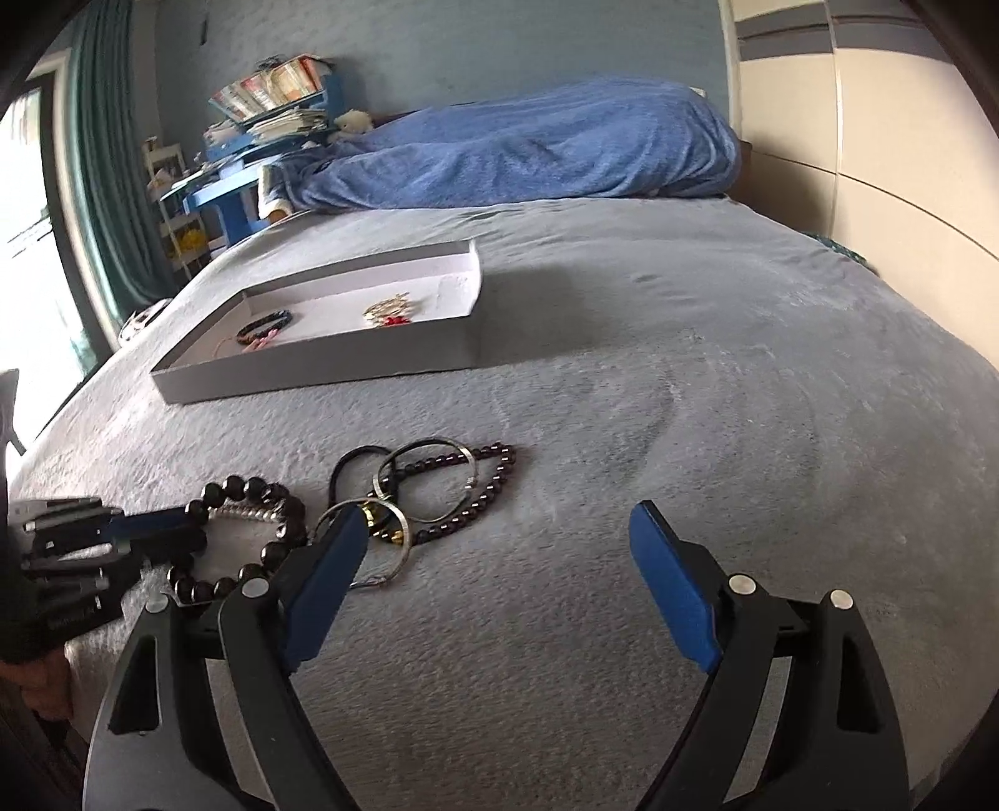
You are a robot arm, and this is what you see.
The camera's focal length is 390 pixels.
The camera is 0.133 m above the bed.
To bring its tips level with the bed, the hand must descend 0.024 m.
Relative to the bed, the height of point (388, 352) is 0.019 m.
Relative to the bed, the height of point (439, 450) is 0.000 m.
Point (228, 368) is 0.030 m above the bed.
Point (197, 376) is 0.029 m above the bed.
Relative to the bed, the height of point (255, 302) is 0.020 m.
